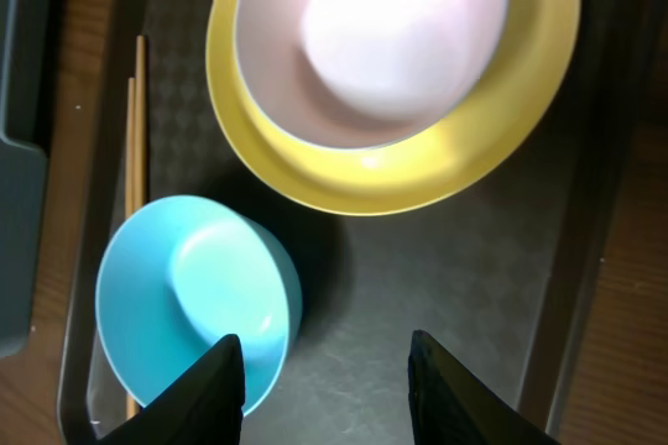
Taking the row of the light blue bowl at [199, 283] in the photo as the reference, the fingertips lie below it.
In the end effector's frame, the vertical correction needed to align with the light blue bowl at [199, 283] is 7.1 cm down.
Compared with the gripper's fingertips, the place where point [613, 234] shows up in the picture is higher.
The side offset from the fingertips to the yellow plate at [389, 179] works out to 3.6 cm to the right.
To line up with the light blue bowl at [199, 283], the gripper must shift left.
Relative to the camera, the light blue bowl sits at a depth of 25.4 cm.
